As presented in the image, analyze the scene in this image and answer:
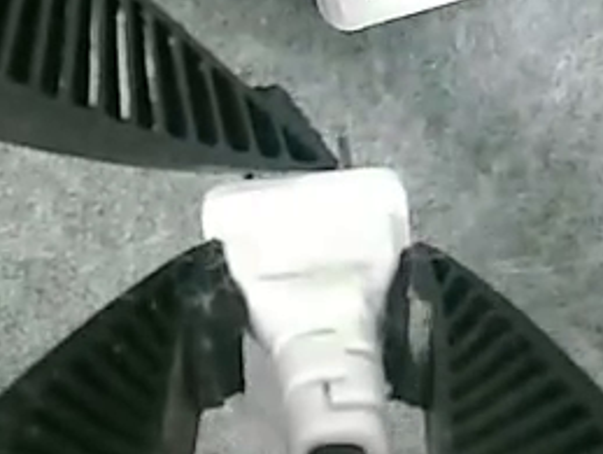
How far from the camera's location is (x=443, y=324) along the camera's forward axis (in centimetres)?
11.4

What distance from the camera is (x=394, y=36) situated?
21.6 centimetres

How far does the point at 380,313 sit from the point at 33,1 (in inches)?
2.03

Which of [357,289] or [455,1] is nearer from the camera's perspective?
[357,289]

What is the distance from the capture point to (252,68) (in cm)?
21.6

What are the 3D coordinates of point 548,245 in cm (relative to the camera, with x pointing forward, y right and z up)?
(23.4, 5.5, -0.4)

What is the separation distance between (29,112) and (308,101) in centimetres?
12.0

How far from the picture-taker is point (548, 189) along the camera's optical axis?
230 millimetres

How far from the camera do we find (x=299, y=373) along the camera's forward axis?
118mm

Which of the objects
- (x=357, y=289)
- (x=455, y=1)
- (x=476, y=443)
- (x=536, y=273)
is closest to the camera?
(x=476, y=443)

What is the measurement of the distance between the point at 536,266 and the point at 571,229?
0.01 metres

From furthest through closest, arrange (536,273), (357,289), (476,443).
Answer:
(536,273)
(357,289)
(476,443)

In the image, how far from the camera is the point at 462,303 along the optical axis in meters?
0.12

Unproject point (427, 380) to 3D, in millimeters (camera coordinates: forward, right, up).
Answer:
(114, 14, -16)

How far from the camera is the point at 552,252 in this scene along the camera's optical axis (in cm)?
23.5

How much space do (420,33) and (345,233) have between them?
0.337 feet

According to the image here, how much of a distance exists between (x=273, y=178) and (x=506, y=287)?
121 mm

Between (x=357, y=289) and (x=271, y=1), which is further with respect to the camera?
(x=271, y=1)

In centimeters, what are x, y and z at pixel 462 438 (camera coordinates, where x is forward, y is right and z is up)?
(9.9, 1.5, -2.0)

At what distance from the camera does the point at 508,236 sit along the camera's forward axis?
0.763ft

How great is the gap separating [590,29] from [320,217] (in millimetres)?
119

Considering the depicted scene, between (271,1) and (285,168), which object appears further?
(271,1)

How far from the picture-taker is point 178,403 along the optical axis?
109 millimetres
